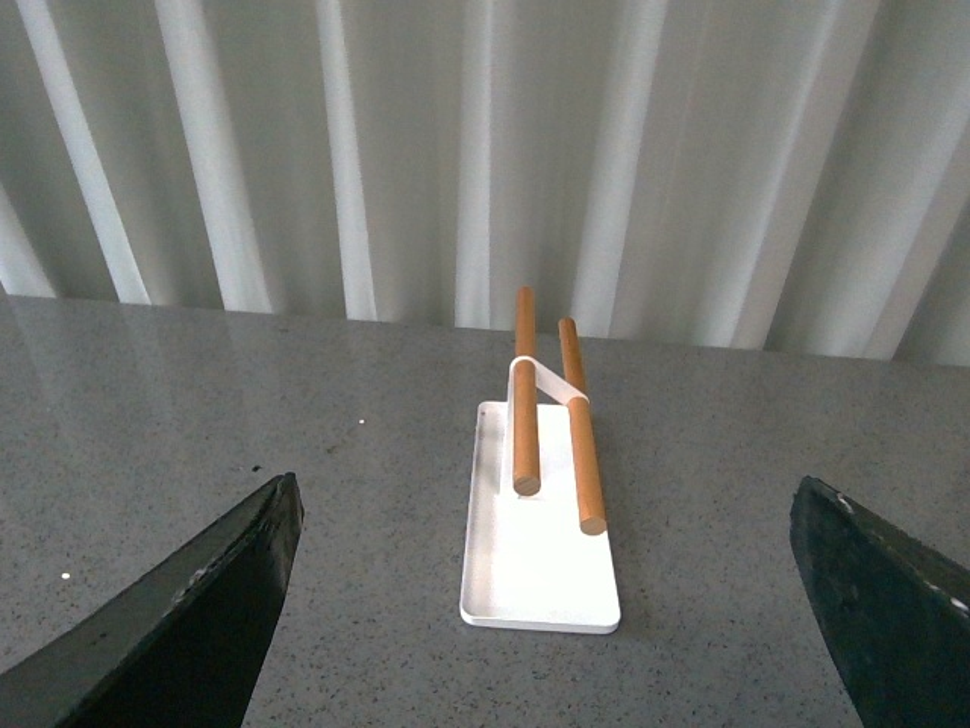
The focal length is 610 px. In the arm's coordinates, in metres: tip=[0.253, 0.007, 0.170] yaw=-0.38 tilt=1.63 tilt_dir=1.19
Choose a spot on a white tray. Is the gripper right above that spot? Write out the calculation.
White tray: at (538, 571)
Spot straight below the gripper: below the image
Gap right in the image ≈ 0.036 m
Gap up in the image ≈ 0.235 m
Image right, in the arm's axes = (cos(yaw), sin(yaw)) = (cos(-0.38), sin(-0.38)) = (0.929, -0.371)
Image up, in the arm's axes = (-sin(yaw), cos(yaw)) = (0.371, 0.929)
Move = gap right × image right + gap up × image up = 0.036 × (0.929, -0.371) + 0.235 × (0.371, 0.929) = (0.121, 0.205) m
New position = tip + move = (0.253, 0.007) + (0.121, 0.205) = (0.374, 0.212) m
Length of the move = √(0.121² + 0.205²) = 0.238 m
Lined up (within 0.02 m)? 0.238 ≥ 0.02, so no
